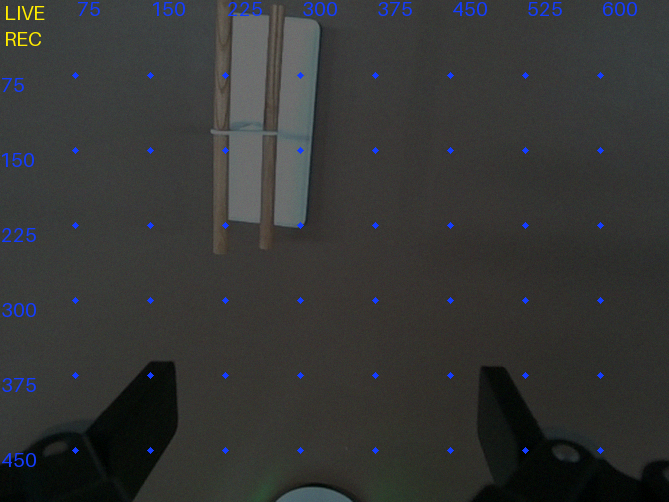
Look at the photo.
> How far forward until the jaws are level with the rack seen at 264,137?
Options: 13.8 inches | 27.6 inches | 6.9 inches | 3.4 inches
13.8 inches
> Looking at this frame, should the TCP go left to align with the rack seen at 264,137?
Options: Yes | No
Yes
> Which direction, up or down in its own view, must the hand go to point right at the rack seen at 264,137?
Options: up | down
up
